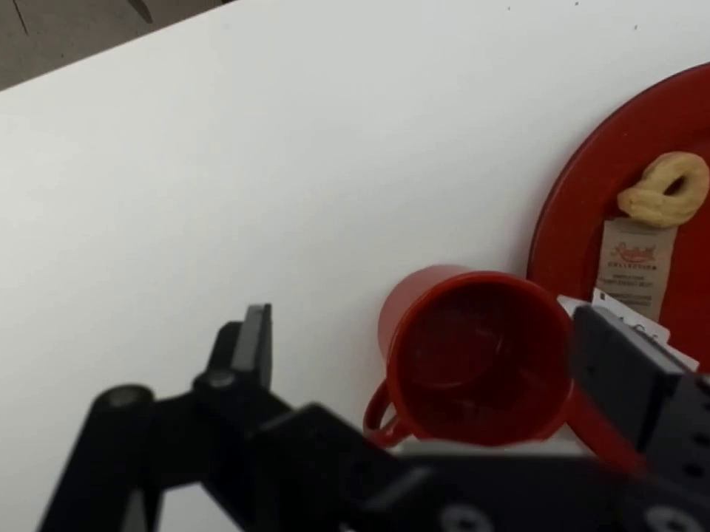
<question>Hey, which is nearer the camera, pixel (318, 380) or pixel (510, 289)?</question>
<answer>pixel (510, 289)</answer>
